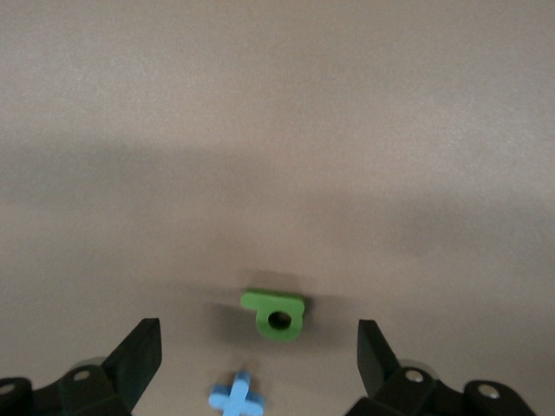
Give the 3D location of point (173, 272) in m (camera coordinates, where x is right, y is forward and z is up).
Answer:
(-0.055, 0.175, -0.032)

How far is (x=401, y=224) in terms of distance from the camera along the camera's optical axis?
0.166m

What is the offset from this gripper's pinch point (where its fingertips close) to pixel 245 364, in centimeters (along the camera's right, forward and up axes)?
(-0.8, 1.8, -2.1)

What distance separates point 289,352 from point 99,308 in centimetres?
10.5

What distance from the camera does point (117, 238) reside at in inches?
6.82

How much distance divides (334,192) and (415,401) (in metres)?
0.096

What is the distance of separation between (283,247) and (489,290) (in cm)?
10.7

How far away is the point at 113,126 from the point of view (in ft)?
0.538

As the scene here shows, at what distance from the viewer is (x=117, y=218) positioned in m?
0.171

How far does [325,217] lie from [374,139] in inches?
1.71

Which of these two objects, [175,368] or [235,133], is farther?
[175,368]

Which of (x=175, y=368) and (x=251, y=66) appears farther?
(x=175, y=368)

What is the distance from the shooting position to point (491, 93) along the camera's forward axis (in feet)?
0.504

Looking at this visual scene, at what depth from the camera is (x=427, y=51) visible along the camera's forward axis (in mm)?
152

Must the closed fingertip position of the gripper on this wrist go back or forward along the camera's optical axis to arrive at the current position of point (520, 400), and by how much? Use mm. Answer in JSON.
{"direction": "back", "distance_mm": 71}

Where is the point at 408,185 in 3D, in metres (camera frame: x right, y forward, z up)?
(0.062, 0.162, 0.013)

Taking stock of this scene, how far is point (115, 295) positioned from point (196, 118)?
0.103 metres

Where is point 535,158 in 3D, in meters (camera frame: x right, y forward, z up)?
(0.121, 0.157, 0.025)

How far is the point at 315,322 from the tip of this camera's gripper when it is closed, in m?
0.031

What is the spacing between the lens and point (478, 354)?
0.175 meters

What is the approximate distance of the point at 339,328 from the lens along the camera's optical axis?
0.176 m

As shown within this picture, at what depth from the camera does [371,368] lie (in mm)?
126

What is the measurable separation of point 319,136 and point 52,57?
134 mm

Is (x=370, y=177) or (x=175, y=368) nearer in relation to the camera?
(x=370, y=177)

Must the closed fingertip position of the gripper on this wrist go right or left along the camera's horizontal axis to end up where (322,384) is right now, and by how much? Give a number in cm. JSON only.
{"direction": "right", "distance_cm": 3.3}
